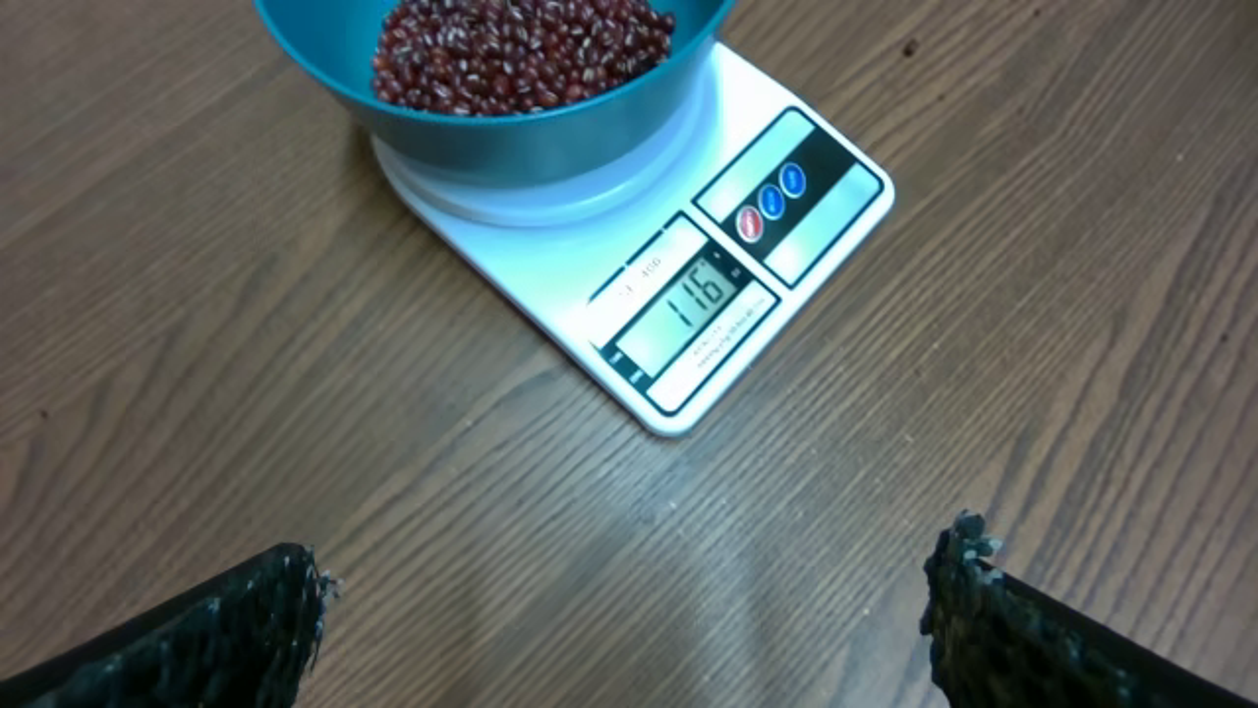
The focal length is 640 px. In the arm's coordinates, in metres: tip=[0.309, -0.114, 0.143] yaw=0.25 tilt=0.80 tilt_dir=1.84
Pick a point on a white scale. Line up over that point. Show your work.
White scale: pixel (661, 256)
Where the gripper would land: (638, 582)
Offset right in the image: about 0.010 m
Offset up in the image: about 0.123 m
Image right, in the arm's axes = (cos(yaw), sin(yaw)) = (cos(0.25), sin(0.25)) = (0.969, 0.247)
Image up, in the arm's axes = (-sin(yaw), cos(yaw)) = (-0.247, 0.969)
Move = offset right * image right + offset up * image up = 0.010 * (0.969, 0.247) + 0.123 * (-0.247, 0.969) = (-0.021, 0.122) m
Target = tip + move = (0.309, -0.114) + (-0.021, 0.122) = (0.288, 0.008) m
Length of the move = sqrt((-0.021)^2 + 0.122^2) = 0.124 m
Already lined up (within 0.02 m)? 0.124 >= 0.02, so no
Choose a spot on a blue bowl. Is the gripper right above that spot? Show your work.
Blue bowl: pixel (508, 150)
Where the gripper would land: (638, 582)
Offset right in the image: about -0.040 m
Offset up in the image: about 0.126 m
Image right, in the arm's axes = (cos(yaw), sin(yaw)) = (cos(0.25), sin(0.25)) = (0.969, 0.247)
Image up, in the arm's axes = (-sin(yaw), cos(yaw)) = (-0.247, 0.969)
Move = offset right * image right + offset up * image up = -0.040 * (0.969, 0.247) + 0.126 * (-0.247, 0.969) = (-0.070, 0.112) m
Target = tip + move = (0.309, -0.114) + (-0.070, 0.112) = (0.239, -0.002) m
Length of the move = sqrt((-0.070)^2 + 0.112^2) = 0.132 m
Lined up (within 0.02 m)? 0.132 >= 0.02, so no
